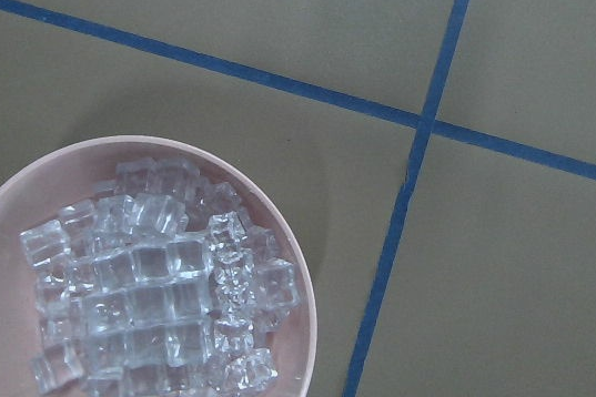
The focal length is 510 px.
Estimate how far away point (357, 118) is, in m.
0.368
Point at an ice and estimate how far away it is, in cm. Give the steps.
Pixel: (57, 368)
Edge pixels: (35, 375), (78, 357)
Span in the image = √((78 - 35)² + (375 - 357)²) = 47 px
Actual span ≈ 2.9 cm
Distance = focal length · actual span / span in the image = 510 · 2.9 / 47 = 31.5 cm
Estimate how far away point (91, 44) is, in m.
0.380
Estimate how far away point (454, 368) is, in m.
0.354
